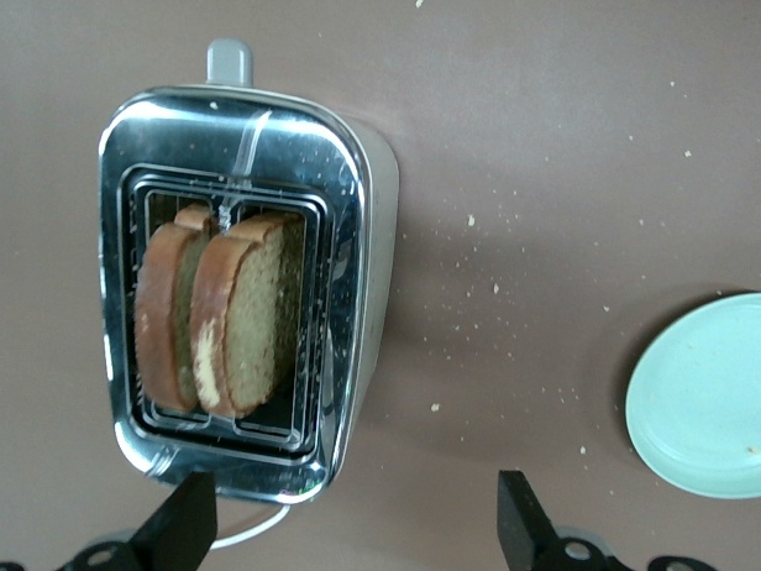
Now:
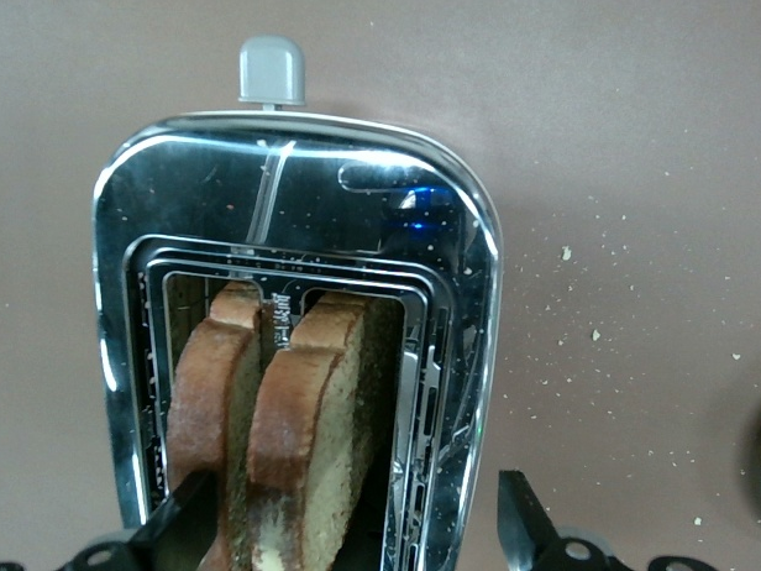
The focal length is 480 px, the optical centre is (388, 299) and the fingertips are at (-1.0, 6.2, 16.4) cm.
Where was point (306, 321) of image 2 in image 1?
[239, 225]
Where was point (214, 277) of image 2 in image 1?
[180, 195]
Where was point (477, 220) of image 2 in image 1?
[348, 158]
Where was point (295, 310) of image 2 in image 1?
[234, 221]
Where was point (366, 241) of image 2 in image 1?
[278, 171]
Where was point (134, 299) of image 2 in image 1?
[125, 210]
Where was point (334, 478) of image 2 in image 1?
[256, 337]
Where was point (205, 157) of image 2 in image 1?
[177, 113]
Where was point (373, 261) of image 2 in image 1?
[284, 185]
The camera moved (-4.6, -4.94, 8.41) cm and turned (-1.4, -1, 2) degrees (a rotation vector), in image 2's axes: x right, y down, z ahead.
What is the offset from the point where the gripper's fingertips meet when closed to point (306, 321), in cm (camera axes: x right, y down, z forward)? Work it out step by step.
Same point in image 1: (239, 225)
Lens distortion: small
Corrected for the turn = (239, 225) rotated by (1.4, 1, -2) degrees = (245, 218)
Shift in y = 218 - 321 = -103 px
Pixels from centre = 218 - 299 = -81 px
Depth = (focal length × move down - pixels from centre × move ahead) / shift = (480 × (-4.94) - (-81) × 8.41) / (-103) = (-2371.2 - (-681.21)) / (-103) = -1689.99 / (-103) = 16.4 cm
Right of the camera = (x - centre x) × depth / focal length = (306 - 388) × 16.4 / 480 = -2.8 cm
Down from the camera = (y - centre y) × depth / focal length = (321 - 299) × 16.4 / 480 = 0.8 cm
Offset = (right, down, depth) - fingertips = (-2.8, 0.8, 16.4) - (-1.0, 6.2, 16.4) = (-1.8, -5.4, 0.0) cm
Between the fingers? no
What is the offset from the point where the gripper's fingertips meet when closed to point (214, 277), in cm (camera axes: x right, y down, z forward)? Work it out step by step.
Same point in image 1: (180, 195)
Lens distortion: small
Corrected for the turn = (180, 195) rotated by (1.4, 1, -2) degrees = (185, 191)
Shift in y = 191 - 277 = -86 px
Pixels from centre = 191 - 299 = -108 px
Depth = (focal length × move down - pixels from centre × move ahead) / shift = (480 × (-4.94) - (-108) × 8.41) / (-86) = (-2371.2 - (-908.28)) / (-86) = -1462.92 / (-86) = 17.0 cm
Right of the camera = (x - centre x) × depth / focal length = (214 - 388) × 17.0 / 480 = -6.2 cm
Down from the camera = (y - centre y) × depth / focal length = (277 - 299) × 17.0 / 480 = -0.8 cm
Offset = (right, down, depth) - fingertips = (-6.2, -0.8, 17.0) - (-1.0, 6.2, 16.4) = (-5.2, -7.0, 0.6) cm
Between the fingers? no
